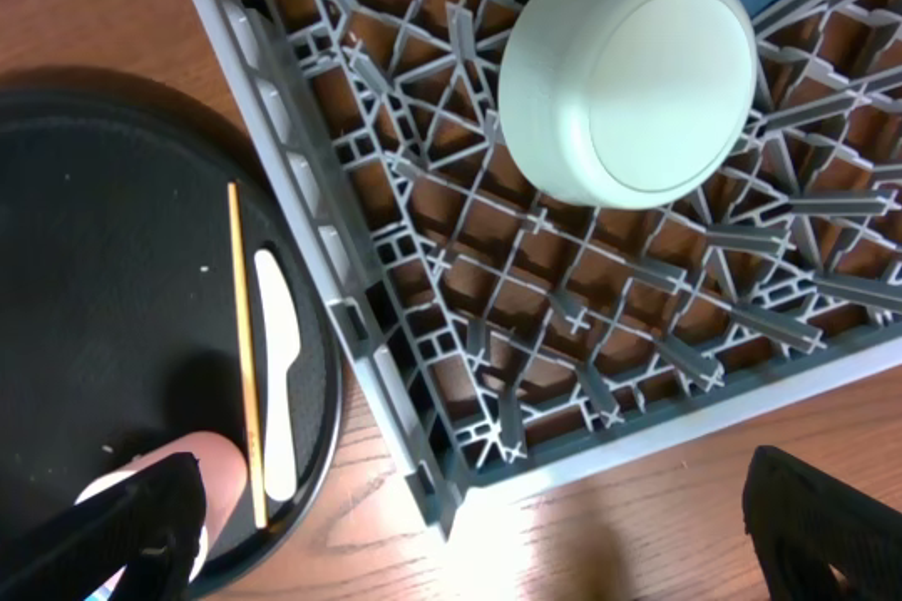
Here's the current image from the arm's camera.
The arm's lateral step to align the jaws with the round tray located at (74, 302) is 271 mm left.
The side offset from the fingertips to the pale green bowl located at (628, 91) works out to 63 mm right.
The gripper's remaining advance to be level with the pale green bowl located at (628, 91) is 162 mm.
